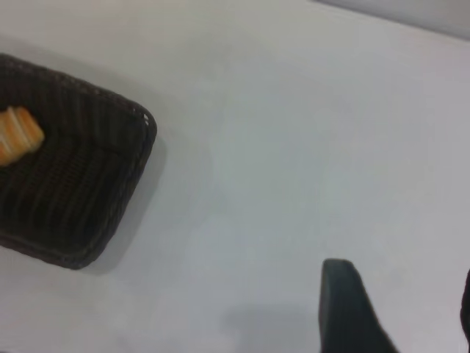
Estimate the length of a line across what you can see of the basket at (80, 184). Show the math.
Physical size ≈ 19.6 cm
Edge pixels: (25, 253), (83, 80)
Size in the image = √((83 − 25)² + (253 − 80)²) = 182 px
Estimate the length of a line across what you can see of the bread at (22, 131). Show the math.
Physical size ≈ 5.9 cm
Edge pixels: (22, 107), (22, 156)
Size in the image = 156 − 107 = 49 px
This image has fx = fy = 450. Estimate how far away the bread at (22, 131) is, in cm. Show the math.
Depth = focal length × physical size / size in the image = 450 × 5.9 / 49 = 54.2 cm
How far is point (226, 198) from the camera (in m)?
0.58
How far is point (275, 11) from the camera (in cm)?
66.0
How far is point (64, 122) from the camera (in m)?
0.56
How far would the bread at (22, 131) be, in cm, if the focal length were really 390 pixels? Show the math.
Depth = focal length × physical size / size in the image = 390 × 5.9 / 49 = 47.0 cm
